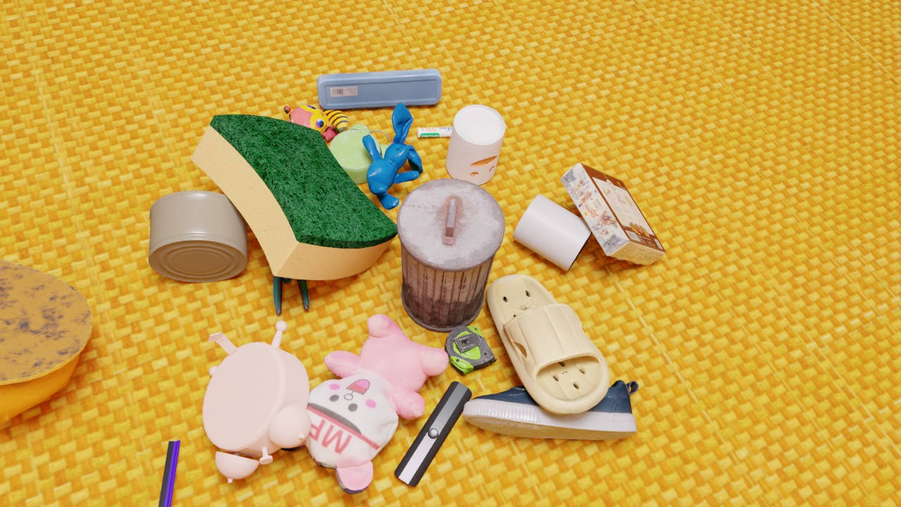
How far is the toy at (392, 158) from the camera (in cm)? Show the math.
Opposite edges: (401, 103), (387, 209)
Actual size across the line of sight ≈ 16.1 cm
Size in the image = √((401 - 387)² + (209 - 103)²) = 107 px
Focal length ≈ 650 px
Depth = focal length · actual size / size in the image = 650 · 16.1 / 107 = 97.8 cm
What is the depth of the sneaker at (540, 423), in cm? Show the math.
Opposite edges: (462, 412), (632, 413)
Actual size across the line of sight ≈ 22.1 cm
Size in the image = √((632 - 462)² + (413 - 412)²) = 170 px
Depth = focal length · actual size / size in the image = 650 · 22.1 / 170 = 84.5 cm
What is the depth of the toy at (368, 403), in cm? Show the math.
Opposite edges: (444, 350), (340, 487)
Actual size across the line of sight ≈ 21.6 cm
Size in the image = √((444 - 340)² + (487 - 350)²) = 172 px
Depth = focal length · actual size / size in the image = 650 · 21.6 / 172 = 81.6 cm
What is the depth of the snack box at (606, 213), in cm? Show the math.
Opposite edges: (581, 163), (644, 265)
Actual size across the line of sight ≈ 18.0 cm
Size in the image = √((644 - 581)² + (265 - 163)²) = 120 px
Depth = focal length · actual size / size in the image = 650 · 18.0 / 120 = 97.5 cm
